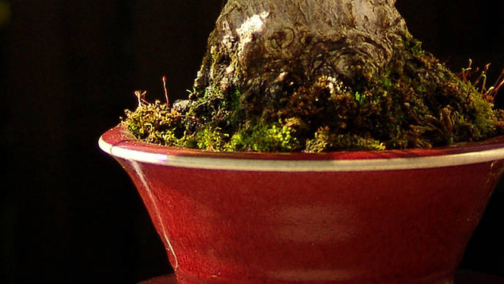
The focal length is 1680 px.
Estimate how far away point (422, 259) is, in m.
0.549
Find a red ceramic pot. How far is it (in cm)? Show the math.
Location: (316, 223)
Edges: (153, 220), (480, 214)
Span in the image = √((480 − 153)² + (220 − 214)²) = 327 px
True span ≈ 10.6 cm
Distance from the camera = focal length × true span ÷ span in the image = 1680 × 10.6 ÷ 327 = 54.5 cm
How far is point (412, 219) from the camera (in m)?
0.541
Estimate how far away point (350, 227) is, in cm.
53.6
